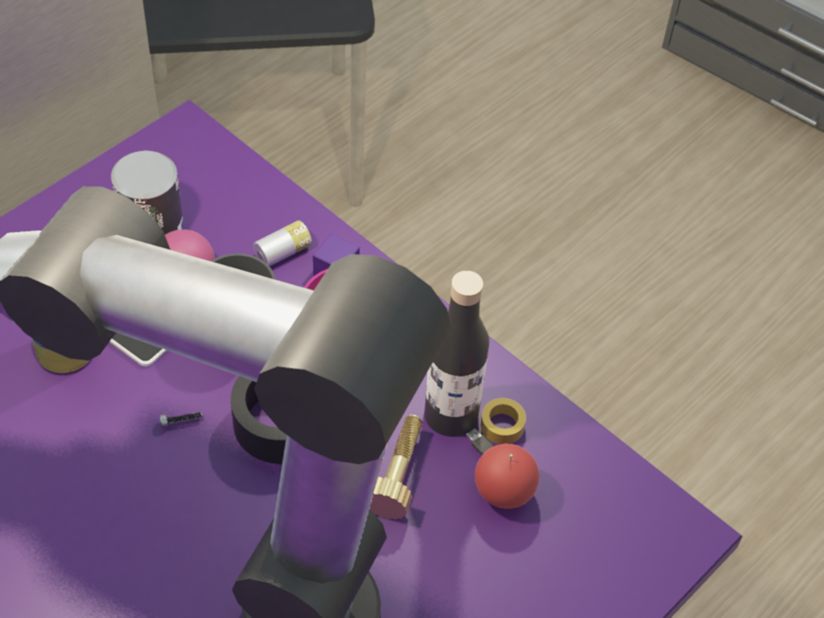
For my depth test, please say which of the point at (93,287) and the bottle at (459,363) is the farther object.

bottle at (459,363)

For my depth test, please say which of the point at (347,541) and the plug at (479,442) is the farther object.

plug at (479,442)

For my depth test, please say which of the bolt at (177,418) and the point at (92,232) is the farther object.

bolt at (177,418)

